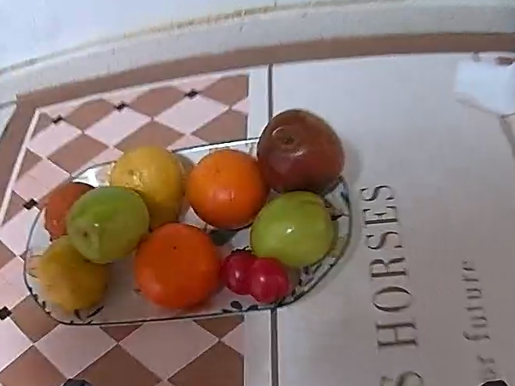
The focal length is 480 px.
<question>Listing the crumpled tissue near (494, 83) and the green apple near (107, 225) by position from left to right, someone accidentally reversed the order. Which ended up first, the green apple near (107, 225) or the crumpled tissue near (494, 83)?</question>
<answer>the crumpled tissue</answer>
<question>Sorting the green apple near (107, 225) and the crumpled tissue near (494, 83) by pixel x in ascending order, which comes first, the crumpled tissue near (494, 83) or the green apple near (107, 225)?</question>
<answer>the green apple</answer>
